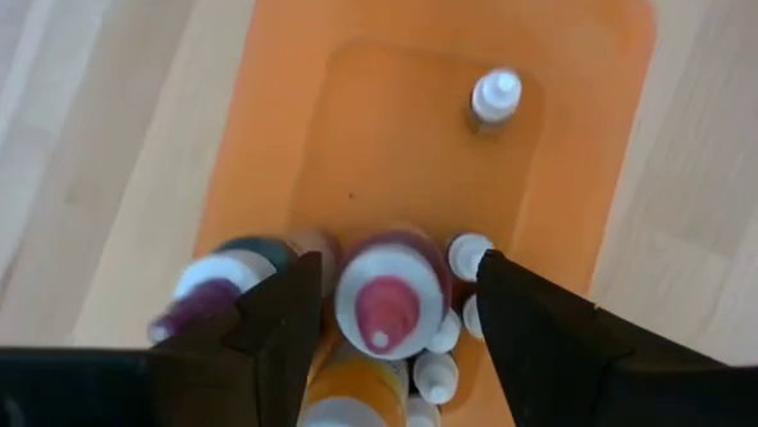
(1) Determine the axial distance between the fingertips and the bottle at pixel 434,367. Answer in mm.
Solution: The bottle at pixel 434,367: 39mm.
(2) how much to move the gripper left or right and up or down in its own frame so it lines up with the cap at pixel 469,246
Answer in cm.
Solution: Move 3.8cm right and 2.1cm down.
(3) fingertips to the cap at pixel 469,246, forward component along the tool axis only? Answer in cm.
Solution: 5.8cm more.
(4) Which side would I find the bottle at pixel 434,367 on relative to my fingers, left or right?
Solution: Confirmed: right.
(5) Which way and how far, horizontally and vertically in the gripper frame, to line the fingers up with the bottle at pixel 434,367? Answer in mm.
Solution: Move the gripper 24mm right and 66mm down.
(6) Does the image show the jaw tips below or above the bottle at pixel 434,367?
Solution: The jaw tips appear above the bottle at pixel 434,367 in the image.
